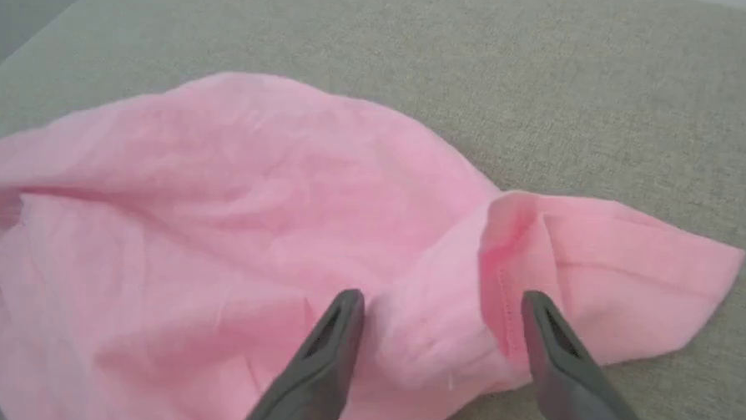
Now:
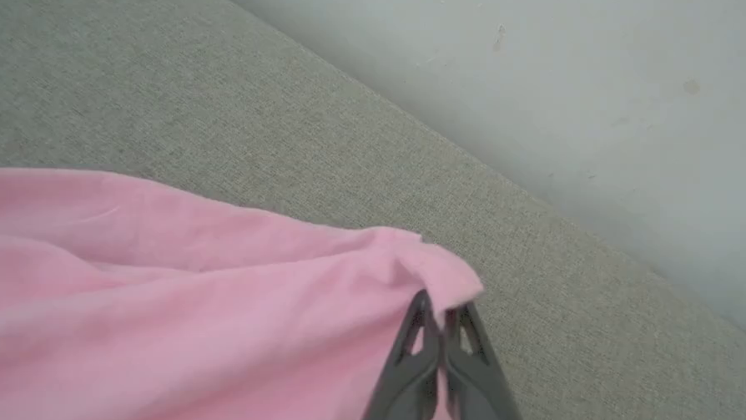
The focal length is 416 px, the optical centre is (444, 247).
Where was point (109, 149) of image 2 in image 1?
[461, 7]
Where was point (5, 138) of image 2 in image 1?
[395, 12]
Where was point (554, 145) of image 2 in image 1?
out of view
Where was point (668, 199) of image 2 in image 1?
out of view
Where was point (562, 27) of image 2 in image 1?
out of view
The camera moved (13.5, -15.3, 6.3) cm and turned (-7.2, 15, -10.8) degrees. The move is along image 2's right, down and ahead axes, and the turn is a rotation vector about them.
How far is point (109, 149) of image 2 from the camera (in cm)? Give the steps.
Match in image 1: (461, 7)
Lens distortion: too large to triangulate
Depth by eye ≈ 19.3 cm
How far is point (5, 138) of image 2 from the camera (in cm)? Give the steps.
Match in image 1: (395, 12)
Lens distortion: too large to triangulate
Depth by eye ≈ 18.2 cm
